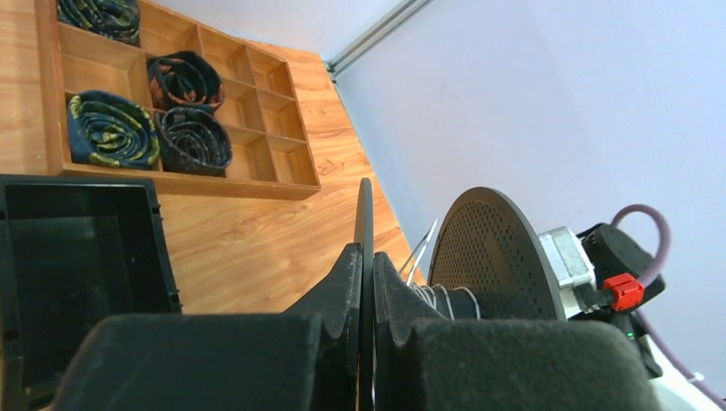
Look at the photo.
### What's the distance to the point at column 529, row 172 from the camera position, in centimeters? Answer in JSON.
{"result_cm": 75.8}

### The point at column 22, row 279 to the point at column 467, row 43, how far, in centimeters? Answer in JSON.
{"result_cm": 79.6}

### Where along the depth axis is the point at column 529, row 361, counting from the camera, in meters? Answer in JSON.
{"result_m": 0.032}

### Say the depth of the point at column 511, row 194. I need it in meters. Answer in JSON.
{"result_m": 0.786}

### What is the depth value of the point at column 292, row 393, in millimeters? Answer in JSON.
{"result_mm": 33}

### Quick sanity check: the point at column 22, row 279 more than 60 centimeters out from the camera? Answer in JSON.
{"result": false}

